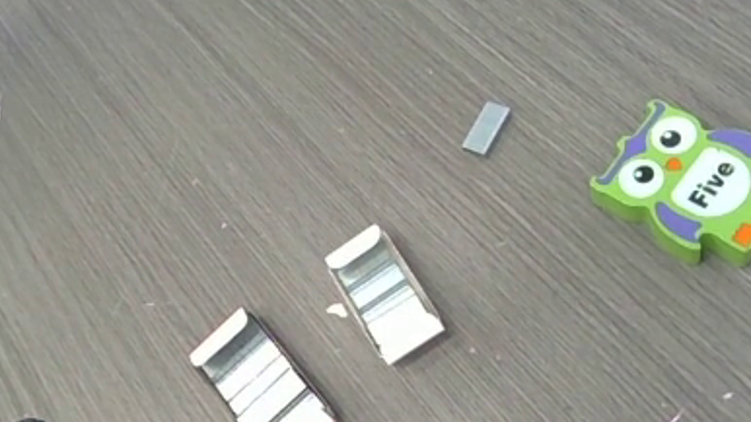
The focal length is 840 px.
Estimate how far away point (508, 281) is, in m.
0.38
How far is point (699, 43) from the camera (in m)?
0.37
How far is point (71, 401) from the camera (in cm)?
44.1
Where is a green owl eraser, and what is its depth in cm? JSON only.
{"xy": [691, 181], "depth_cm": 34.3}
